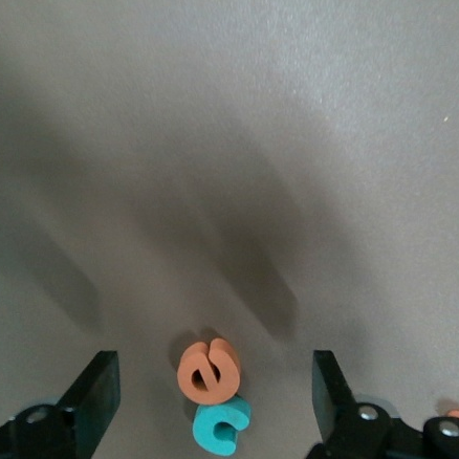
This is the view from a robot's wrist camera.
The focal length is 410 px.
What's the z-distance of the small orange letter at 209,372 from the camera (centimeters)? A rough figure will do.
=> 16 cm
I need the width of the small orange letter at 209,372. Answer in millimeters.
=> 25 mm
